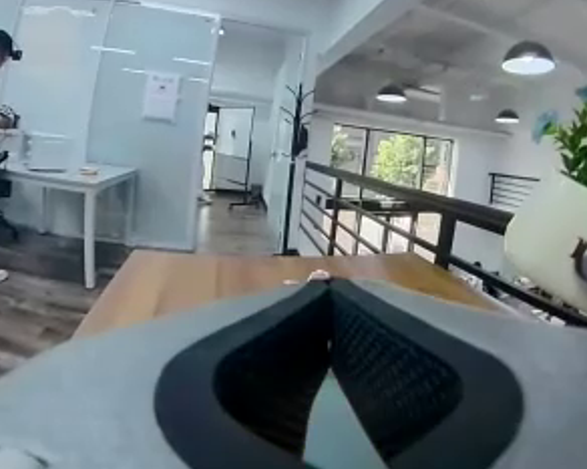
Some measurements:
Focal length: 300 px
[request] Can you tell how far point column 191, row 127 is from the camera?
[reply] The camera is 2.84 meters from point column 191, row 127.
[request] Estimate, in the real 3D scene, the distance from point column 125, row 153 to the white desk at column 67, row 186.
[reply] Somewhere around 1.01 meters.
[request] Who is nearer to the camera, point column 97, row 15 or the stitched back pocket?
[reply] I'd need a view that shows the stitched back pocket, and this one doesn't.
